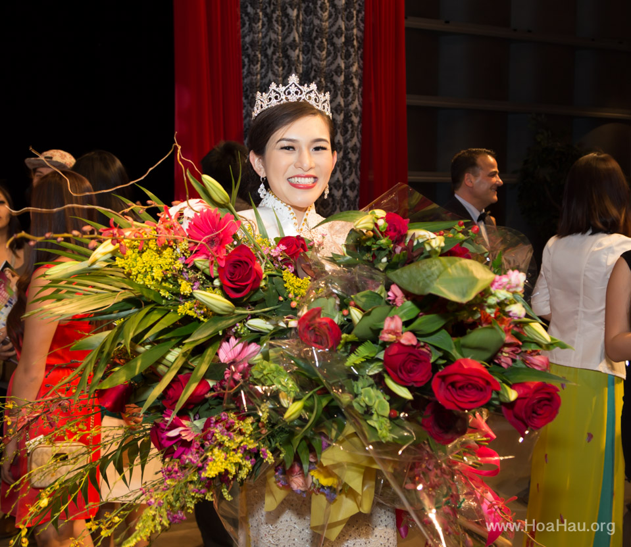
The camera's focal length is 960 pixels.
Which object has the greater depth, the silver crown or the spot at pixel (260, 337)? The silver crown.
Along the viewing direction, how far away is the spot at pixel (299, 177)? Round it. 1.8 metres.
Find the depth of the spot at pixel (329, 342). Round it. 1.3 metres.
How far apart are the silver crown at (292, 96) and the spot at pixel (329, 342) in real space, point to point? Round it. 0.8 metres.
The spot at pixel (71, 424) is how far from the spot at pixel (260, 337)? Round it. 0.3 metres.
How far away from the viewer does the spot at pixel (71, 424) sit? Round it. 1.4 metres.
